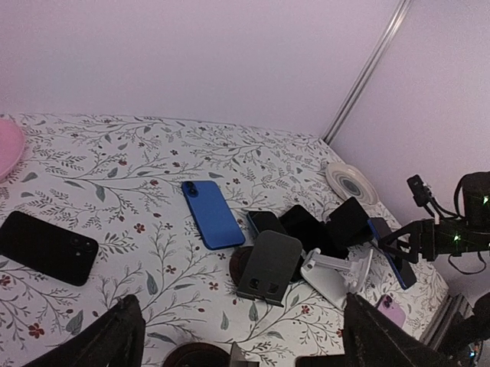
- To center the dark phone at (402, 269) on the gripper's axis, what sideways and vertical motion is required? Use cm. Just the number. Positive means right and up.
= (27.3, -21.2)
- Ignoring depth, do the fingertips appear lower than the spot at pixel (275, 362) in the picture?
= no
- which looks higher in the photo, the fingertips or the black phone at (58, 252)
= the black phone at (58, 252)
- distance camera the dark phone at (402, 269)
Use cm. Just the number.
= 37.2
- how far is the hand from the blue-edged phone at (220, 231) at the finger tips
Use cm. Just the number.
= 32.0
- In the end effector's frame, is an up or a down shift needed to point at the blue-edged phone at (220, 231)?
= down
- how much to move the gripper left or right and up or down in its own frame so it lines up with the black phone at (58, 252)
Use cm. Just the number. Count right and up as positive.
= (-23.3, -11.0)
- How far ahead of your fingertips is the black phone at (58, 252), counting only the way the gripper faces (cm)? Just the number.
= 13.7
